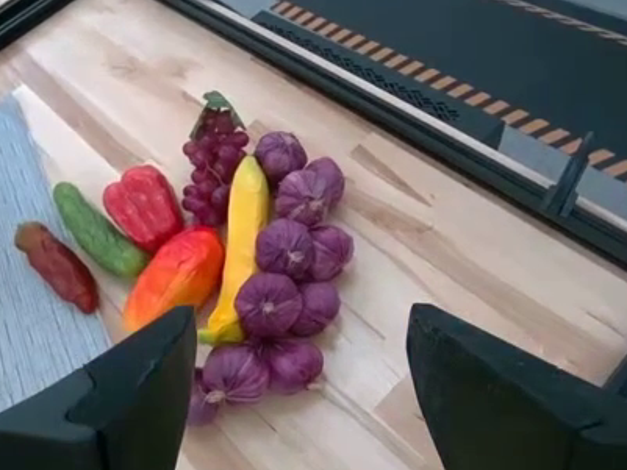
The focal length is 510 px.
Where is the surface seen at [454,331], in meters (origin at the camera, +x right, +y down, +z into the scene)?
(0.024, 0.017, 0.093)

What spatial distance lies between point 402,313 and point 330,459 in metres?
0.132

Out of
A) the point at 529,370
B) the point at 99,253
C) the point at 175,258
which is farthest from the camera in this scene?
the point at 99,253

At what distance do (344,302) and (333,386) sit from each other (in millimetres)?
74

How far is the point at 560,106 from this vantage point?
1633mm

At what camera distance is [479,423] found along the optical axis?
0.264 feet

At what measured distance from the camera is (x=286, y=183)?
43.5 centimetres

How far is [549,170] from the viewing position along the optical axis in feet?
5.003

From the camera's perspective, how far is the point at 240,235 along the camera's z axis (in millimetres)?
443

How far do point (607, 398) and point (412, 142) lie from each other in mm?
476

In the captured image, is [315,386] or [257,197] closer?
[315,386]

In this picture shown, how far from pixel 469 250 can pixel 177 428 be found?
0.407 meters

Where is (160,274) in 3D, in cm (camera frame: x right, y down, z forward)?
(-12.9, 3.3, 41.6)

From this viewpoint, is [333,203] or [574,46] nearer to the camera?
[333,203]

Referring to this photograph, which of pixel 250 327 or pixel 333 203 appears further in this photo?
pixel 333 203

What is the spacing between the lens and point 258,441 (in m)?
0.391

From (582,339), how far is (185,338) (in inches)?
15.70

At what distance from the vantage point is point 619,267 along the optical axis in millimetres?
439

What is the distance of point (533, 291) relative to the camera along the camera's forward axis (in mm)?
437

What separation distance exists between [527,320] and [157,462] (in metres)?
0.398

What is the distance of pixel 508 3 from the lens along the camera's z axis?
192.7cm

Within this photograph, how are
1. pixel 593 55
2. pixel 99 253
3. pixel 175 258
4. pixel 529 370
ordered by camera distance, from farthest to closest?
pixel 593 55 > pixel 99 253 > pixel 175 258 > pixel 529 370

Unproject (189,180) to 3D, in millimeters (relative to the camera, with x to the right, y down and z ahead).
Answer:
(-133, -58, 535)
